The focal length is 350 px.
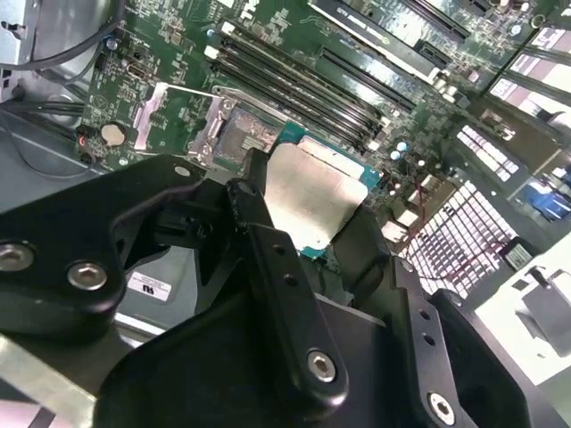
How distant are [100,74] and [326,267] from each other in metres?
0.28

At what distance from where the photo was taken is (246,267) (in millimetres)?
86

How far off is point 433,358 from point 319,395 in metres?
0.04

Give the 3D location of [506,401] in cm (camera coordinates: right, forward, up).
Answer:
(5.4, 8.5, -4.6)

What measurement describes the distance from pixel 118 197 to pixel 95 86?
263 mm

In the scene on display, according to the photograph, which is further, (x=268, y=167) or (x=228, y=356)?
(x=268, y=167)

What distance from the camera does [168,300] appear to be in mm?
263

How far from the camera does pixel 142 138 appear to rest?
0.27 meters

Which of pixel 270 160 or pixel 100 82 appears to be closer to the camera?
pixel 270 160

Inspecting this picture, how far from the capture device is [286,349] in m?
0.06

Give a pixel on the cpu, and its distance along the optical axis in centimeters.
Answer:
(310, 192), 14.6 centimeters

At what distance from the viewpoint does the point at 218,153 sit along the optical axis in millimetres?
318

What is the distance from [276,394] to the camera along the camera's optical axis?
0.204ft

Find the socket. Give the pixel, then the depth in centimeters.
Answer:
(238, 136), 31.0 centimeters

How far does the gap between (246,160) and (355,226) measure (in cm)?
5.3

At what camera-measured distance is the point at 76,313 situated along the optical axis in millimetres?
56

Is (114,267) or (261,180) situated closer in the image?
(114,267)

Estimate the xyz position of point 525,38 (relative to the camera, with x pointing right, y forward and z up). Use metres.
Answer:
(0.184, 0.265, 0.131)

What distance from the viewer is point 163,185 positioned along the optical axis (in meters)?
0.10
